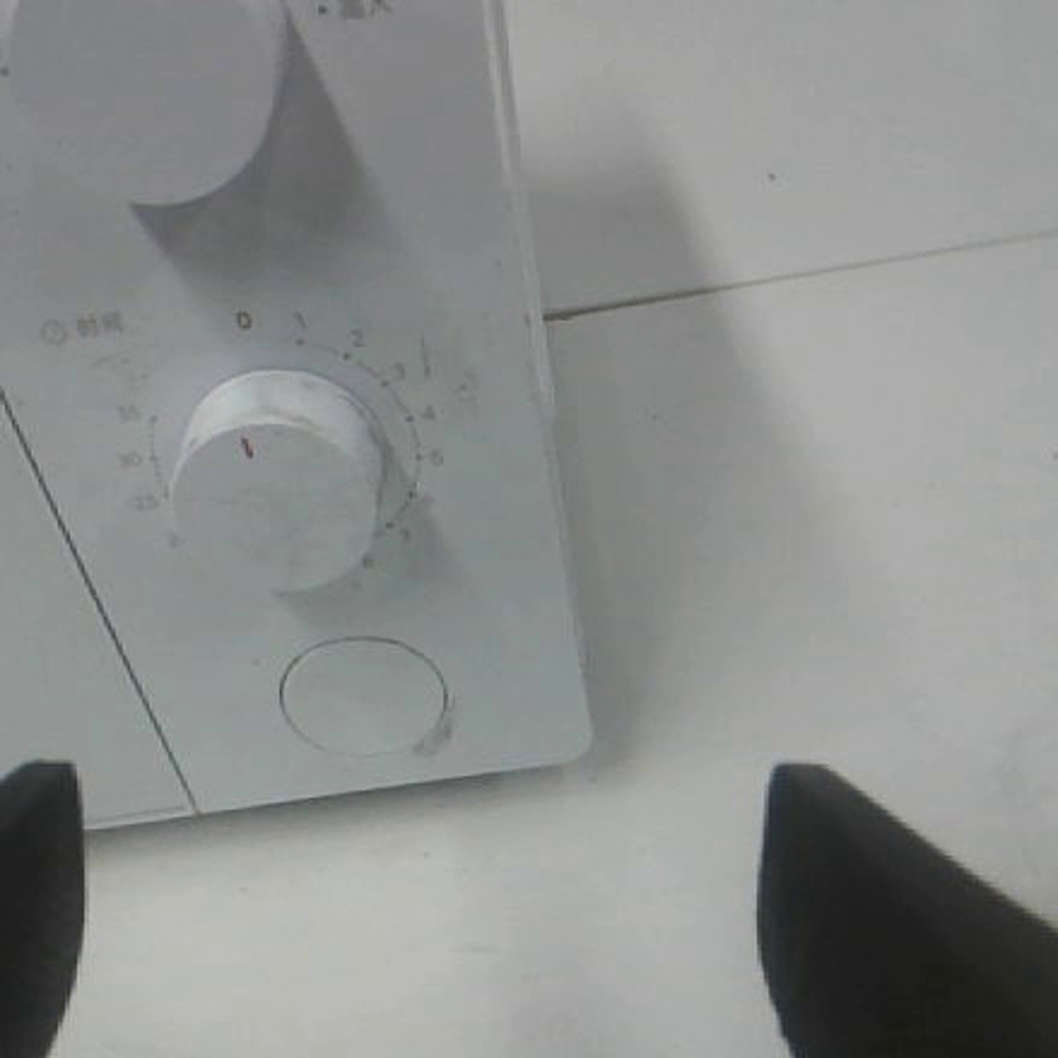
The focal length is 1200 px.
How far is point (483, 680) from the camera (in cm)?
25.4
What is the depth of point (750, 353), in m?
0.436
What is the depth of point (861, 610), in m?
0.318
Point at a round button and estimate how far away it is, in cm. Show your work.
Position in the image: (362, 697)
Opposite edges: (283, 697), (447, 697)
Size in pixels = 447 − 283 = 164 px
Real size ≈ 3.5 cm
Distance = focal length × real size ÷ size in pixels = 1200 × 3.5 ÷ 164 = 25.6 cm
